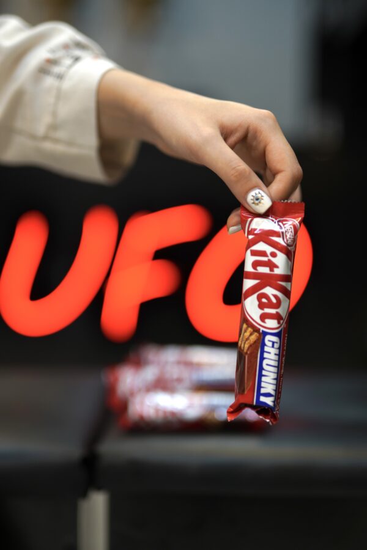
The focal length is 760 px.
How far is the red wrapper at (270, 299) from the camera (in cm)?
52.0
